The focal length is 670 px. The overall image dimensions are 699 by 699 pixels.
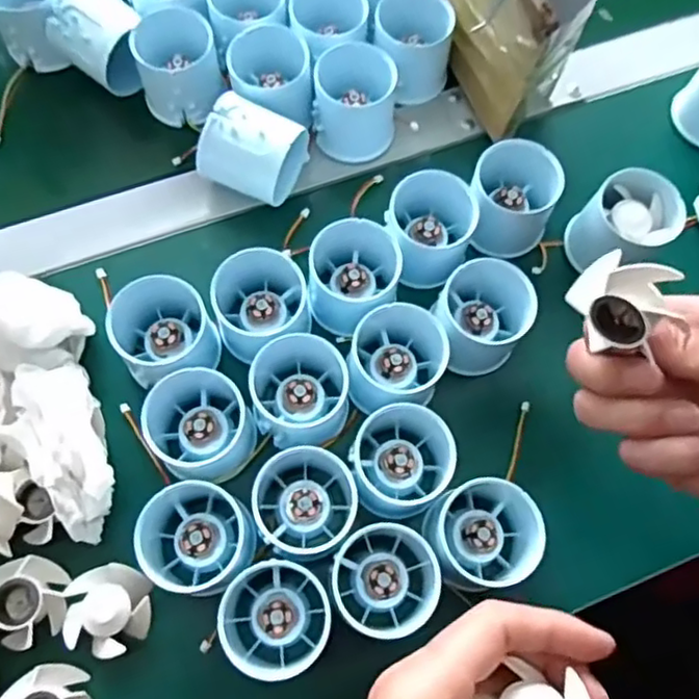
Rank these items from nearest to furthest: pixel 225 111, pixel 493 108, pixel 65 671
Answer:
pixel 65 671
pixel 225 111
pixel 493 108

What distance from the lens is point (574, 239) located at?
1.401 feet

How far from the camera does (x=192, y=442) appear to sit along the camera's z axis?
36.1cm

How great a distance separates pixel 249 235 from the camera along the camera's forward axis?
17.42 inches

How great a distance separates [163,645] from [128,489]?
0.272ft

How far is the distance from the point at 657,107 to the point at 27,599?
51.2 centimetres

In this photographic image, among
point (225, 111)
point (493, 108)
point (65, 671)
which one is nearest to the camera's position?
point (65, 671)

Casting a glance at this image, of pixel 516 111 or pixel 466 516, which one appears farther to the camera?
pixel 516 111

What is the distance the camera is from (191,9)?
428 mm

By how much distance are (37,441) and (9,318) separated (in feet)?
0.220

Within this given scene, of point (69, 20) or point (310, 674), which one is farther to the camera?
point (69, 20)

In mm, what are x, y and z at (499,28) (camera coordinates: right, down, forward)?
(90, -192, 402)

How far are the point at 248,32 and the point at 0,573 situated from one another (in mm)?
351

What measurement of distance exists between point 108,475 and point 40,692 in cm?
10.7

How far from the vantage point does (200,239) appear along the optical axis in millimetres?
438

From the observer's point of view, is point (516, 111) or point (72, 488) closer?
point (72, 488)

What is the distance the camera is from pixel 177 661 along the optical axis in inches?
13.61

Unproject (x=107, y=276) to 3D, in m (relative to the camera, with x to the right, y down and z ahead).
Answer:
(-0.150, -0.045, 0.415)

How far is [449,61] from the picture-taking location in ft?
1.536

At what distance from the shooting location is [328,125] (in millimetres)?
432

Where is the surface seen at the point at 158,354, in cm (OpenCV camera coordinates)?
(-10.8, 0.3, 37.9)

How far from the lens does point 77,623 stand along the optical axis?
1.108 feet
